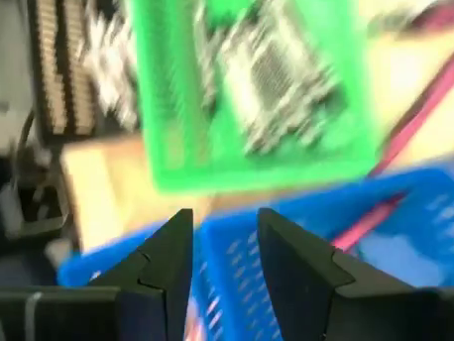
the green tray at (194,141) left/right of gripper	left
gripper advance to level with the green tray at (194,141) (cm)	10.2
